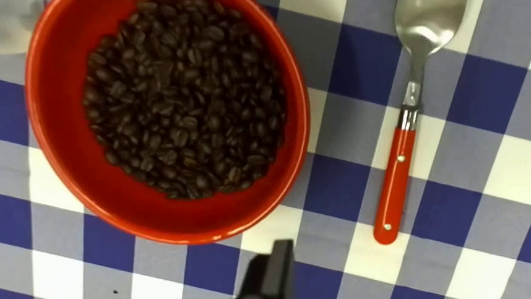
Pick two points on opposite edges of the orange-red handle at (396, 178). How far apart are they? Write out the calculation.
Actual size: about 8.3 cm
Edge pixels: (383, 243), (407, 130)
Size in the image = sqrt((407 - 383)^2 + (243 - 130)^2) = 116 px
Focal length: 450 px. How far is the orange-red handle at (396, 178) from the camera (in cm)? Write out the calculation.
Distance from the camera = focal length * actual size / size in the image = 450 * 8.3 / 116 = 32.2 cm
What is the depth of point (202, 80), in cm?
28.1
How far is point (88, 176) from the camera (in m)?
0.29
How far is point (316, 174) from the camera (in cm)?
32.2
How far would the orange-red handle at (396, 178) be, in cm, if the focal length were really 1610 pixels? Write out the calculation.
Distance from the camera = focal length * actual size / size in the image = 1610 * 8.3 / 116 = 115.2 cm
